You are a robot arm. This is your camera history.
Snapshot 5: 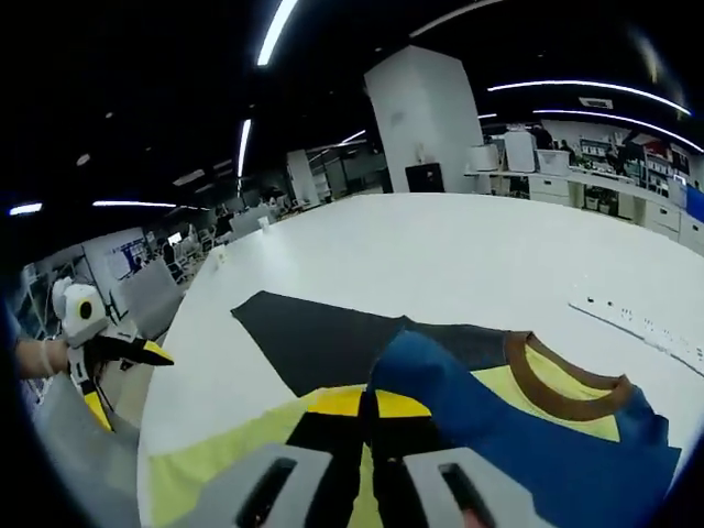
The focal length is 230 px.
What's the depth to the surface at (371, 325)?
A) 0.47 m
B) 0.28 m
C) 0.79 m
B
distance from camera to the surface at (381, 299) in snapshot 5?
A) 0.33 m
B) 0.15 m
A
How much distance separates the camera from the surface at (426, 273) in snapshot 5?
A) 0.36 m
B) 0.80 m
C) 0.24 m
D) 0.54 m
A
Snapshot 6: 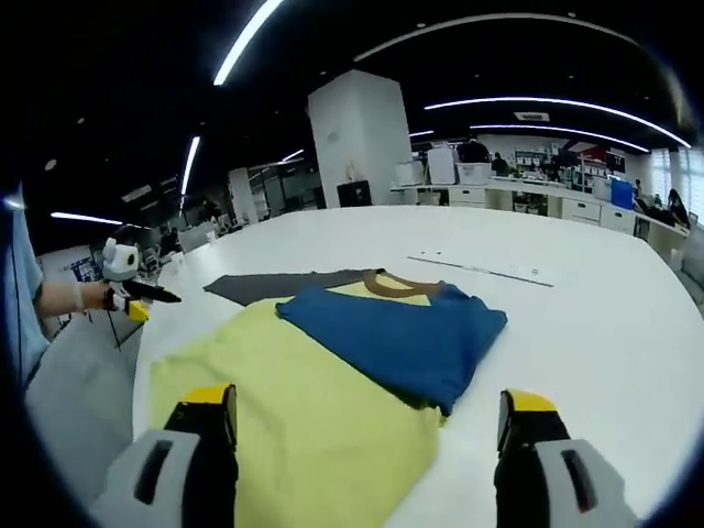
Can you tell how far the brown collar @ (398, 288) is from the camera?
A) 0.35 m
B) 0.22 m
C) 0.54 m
A
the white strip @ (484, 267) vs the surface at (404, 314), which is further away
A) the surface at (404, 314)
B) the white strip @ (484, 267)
B
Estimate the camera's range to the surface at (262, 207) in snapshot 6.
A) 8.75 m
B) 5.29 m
B
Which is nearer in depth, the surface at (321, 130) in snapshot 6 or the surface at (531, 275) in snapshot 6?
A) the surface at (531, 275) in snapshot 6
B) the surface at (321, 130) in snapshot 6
A
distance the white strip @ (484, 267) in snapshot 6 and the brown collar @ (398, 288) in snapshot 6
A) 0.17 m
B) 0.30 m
A
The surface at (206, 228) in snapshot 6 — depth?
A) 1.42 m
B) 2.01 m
B
